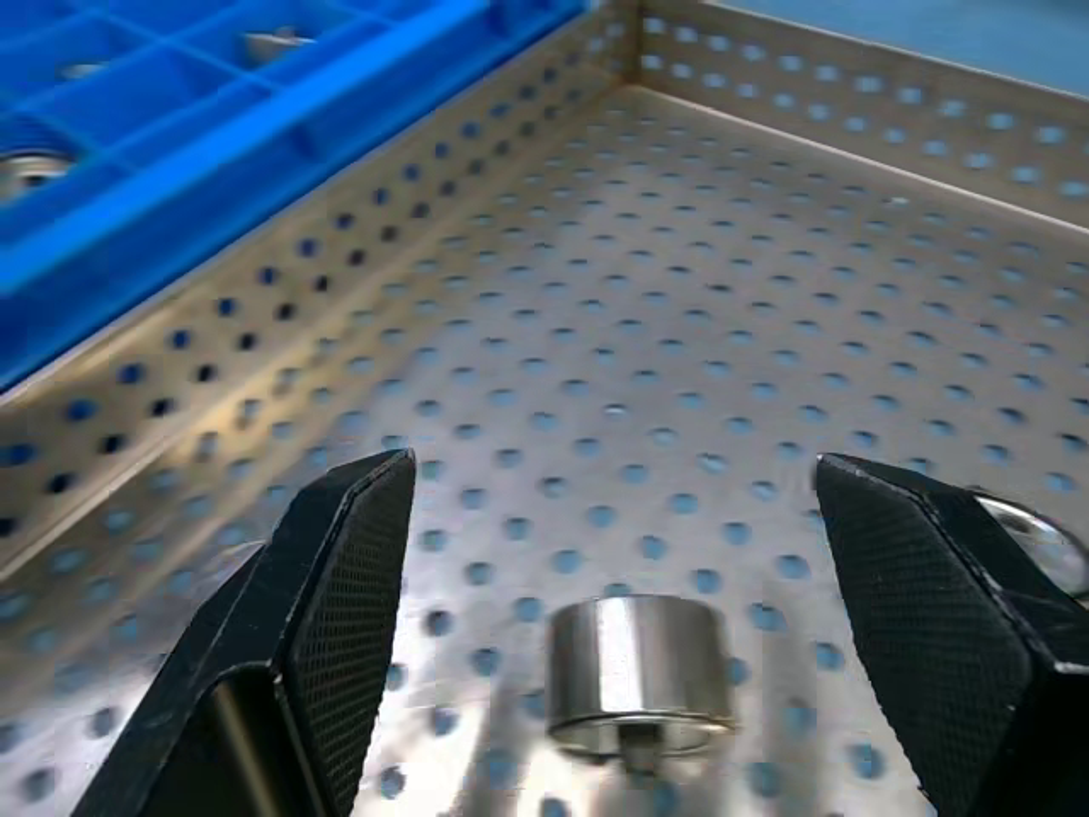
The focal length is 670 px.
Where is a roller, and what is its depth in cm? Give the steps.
Location: (638, 673)
Edges: (546, 689), (728, 680)
Apparent span = sqrt((728 - 546)^2 + (689 - 680)^2) = 182 px
Real span: about 3.6 cm
Depth = focal length * real span / apparent span = 670 * 3.6 / 182 = 13.3 cm
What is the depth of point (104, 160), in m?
0.202
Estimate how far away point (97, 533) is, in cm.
17.4
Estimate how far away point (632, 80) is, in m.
0.297
